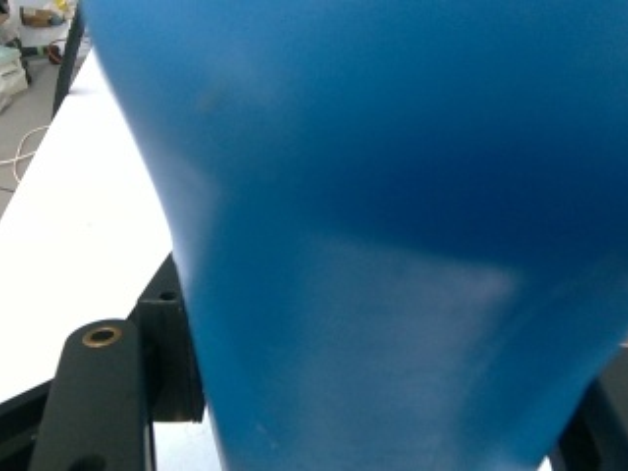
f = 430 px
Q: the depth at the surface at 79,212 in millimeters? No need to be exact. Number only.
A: 253
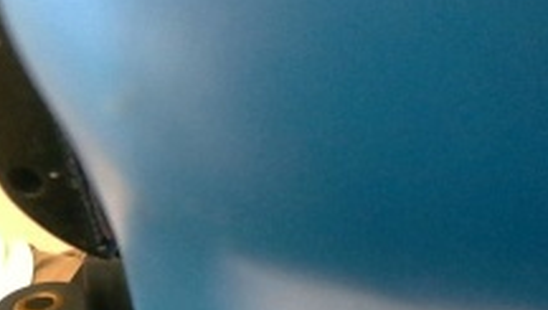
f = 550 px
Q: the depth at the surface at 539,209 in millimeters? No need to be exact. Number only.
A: 49
